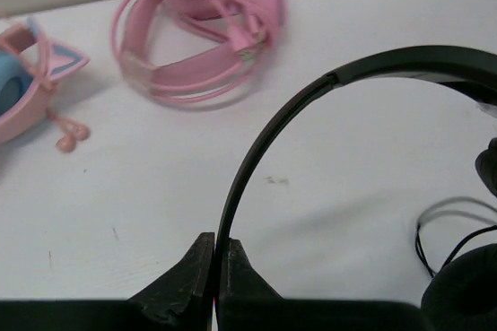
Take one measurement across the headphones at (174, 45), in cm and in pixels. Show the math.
Physical span ≈ 17.8 cm
Edge pixels: (111, 45), (272, 45)
Span in pixels = 272 - 111 = 161 px
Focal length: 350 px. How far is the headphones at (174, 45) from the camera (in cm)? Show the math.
Depth = focal length × physical span / span in pixels = 350 × 17.8 / 161 = 38.7 cm
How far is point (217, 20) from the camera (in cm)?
44.6
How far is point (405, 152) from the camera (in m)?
0.403
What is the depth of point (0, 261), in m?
0.331
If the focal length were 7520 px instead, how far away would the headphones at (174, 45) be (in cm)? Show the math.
Depth = focal length × physical span / span in pixels = 7520 × 17.8 / 161 = 831.4 cm
